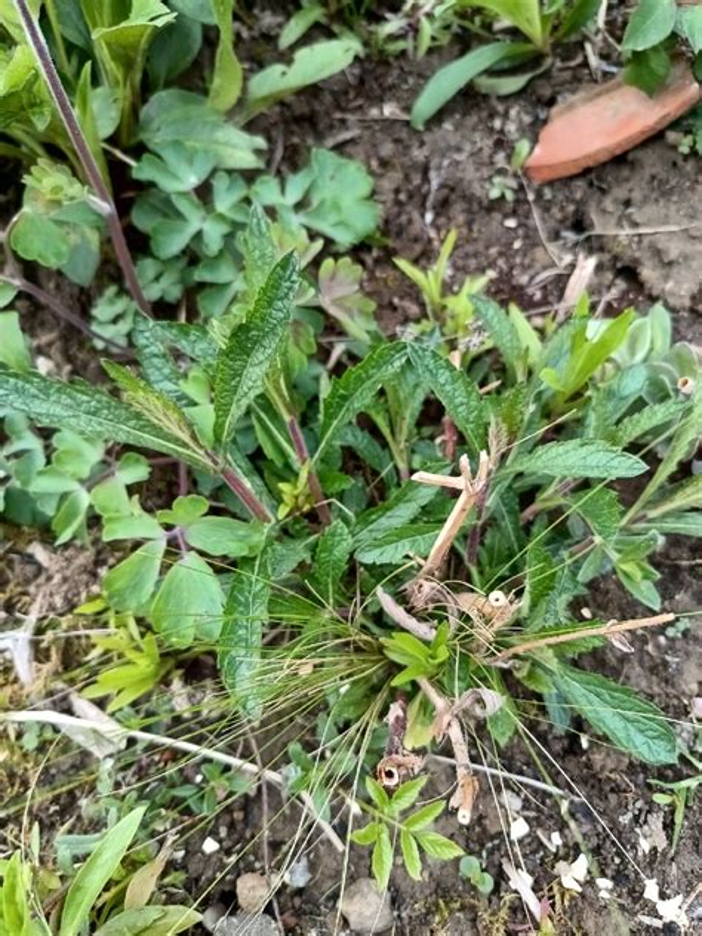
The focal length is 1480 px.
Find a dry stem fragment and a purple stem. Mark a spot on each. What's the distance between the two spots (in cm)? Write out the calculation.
Dry stem fragment: at (584, 633), depth: about 52.2 cm
Purple stem: at (245, 495), depth: about 57.1 cm
Difference across the image: about 13.2 cm
Depth difference = 57.1 - 52.2 = 4.9 cm
Total distance = sqrt(difference across the image^2 + depth difference^2) = sqrt(13.2^2 + 4.9^2) = 14.1 cm
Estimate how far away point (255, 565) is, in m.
0.560
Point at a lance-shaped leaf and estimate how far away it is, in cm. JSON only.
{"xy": [253, 348], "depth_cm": 52.0}
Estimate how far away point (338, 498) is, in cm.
61.1
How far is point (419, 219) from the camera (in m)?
0.681
